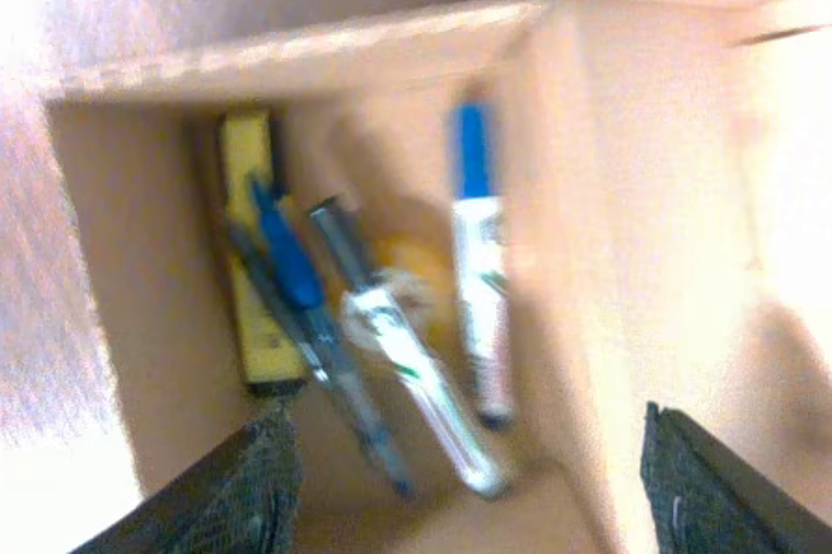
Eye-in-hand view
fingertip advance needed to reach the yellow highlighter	0.129 metres
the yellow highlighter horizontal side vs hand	Left
